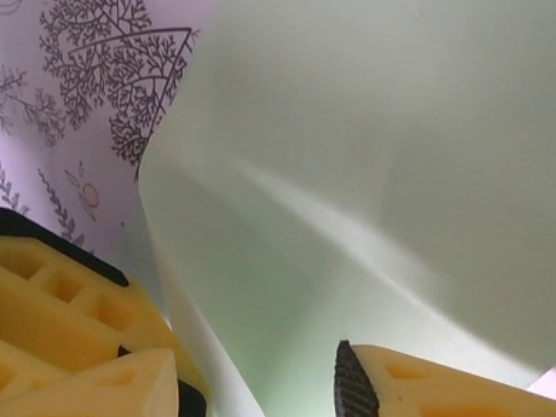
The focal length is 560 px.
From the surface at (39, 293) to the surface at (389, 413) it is eight centimetres.
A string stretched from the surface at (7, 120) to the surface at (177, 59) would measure nine centimetres.
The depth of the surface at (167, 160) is fourteen centimetres.
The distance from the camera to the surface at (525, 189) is nine centimetres.
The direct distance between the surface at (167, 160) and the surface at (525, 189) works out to nine centimetres.
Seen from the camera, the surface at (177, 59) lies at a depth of thirteen centimetres.
